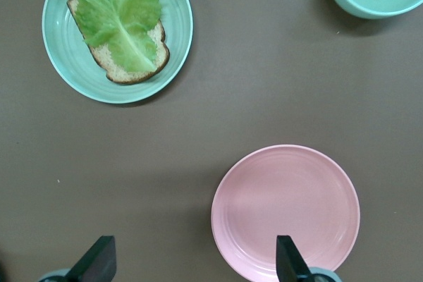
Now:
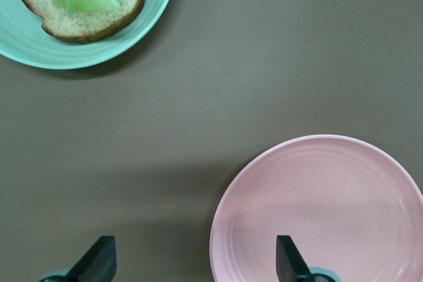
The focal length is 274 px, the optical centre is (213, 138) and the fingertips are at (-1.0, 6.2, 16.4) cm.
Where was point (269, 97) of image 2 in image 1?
[252, 118]
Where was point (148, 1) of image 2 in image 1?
[172, 56]
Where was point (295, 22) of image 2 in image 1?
[270, 68]
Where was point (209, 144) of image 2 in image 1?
[210, 151]
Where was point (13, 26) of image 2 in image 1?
[87, 75]
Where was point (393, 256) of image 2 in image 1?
[336, 227]
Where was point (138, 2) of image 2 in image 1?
[166, 59]
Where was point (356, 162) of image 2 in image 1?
[310, 163]
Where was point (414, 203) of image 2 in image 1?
[349, 193]
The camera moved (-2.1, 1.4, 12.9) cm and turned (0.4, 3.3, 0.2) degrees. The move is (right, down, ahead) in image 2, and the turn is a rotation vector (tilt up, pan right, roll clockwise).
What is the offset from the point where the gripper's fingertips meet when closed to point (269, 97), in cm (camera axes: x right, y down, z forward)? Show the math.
Match in image 1: (252, 118)
Lens distortion: small
Without the rotation = (252, 118) rotated by (-0.4, -3.3, -0.2) degrees = (236, 120)
Shift in x = 236 − 269 = -33 px
Pixels from centre = 236 − 213 = 23 px
Depth = (focal length × move right − pixels from centre × move ahead) / shift = (274 × (-2.1) − 23 × 12.9) / (-33) = (-575.4 − 296.7) / (-33) = -872.1 / (-33) = 26.4 cm
Right of the camera = (x − centre x) × depth / focal length = (269 − 213) × 26.4 / 274 = 5.4 cm
Down from the camera = (y − centre y) × depth / focal length = (97 − 138) × 26.4 / 274 = -4.0 cm
Offset = (right, down, depth) − fingertips = (5.4, -4.0, 26.4) − (-1.0, 6.2, 16.4) = (6.4, -10.2, 10.0) cm
If I closed now, would that point be between the fingertips? no
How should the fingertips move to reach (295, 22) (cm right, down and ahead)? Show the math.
Match in image 1: (270, 68)
Lens distortion: small
Without the rotation = (270, 68) rotated by (-0.4, -3.3, -0.2) degrees = (253, 71)
Shift in y = 71 − 22 = 49 px
Pixels from centre = 71 − 138 = -67 px
Depth = (focal length × move down − pixels from centre × move ahead) / shift = (274 × 1.4 − (-67) × 12.9) / 49 = (383.6 − (-864.3)) / 49 = 1247.9 / 49 = 25.5 cm
Right of the camera = (x − centre x) × depth / focal length = (295 − 213) × 25.5 / 274 = 7.6 cm
Down from the camera = (y − centre y) × depth / focal length = (22 − 138) × 25.5 / 274 = -10.8 cm
Offset = (right, down, depth) − fingertips = (7.6, -10.8, 25.5) − (-1.0, 6.2, 16.4) = (8.6, -17.0, 9.1) cm
If I closed now, would that point be between the fingertips? no
